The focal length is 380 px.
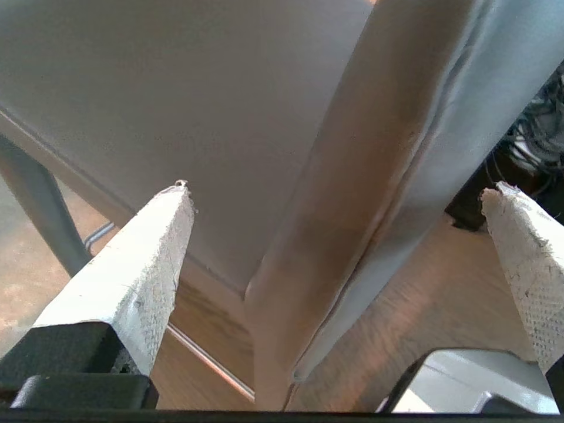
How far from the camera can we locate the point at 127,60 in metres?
0.36

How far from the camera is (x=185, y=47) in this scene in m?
0.37

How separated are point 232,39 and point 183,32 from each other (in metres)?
0.05

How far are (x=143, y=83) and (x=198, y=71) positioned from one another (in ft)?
0.16

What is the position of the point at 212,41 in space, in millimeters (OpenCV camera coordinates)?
(-67, -168, 382)

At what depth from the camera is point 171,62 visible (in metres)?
0.36

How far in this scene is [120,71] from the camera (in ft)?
1.15

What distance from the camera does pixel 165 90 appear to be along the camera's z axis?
0.34m

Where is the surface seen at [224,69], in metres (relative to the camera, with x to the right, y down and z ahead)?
(-0.053, -0.134, 0.363)

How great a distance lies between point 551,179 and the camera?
77.4 cm

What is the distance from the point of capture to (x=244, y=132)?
0.32m

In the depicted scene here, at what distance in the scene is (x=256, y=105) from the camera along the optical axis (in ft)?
1.12

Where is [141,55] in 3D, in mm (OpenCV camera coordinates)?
(-130, -145, 363)

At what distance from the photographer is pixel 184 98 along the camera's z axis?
1.113 feet
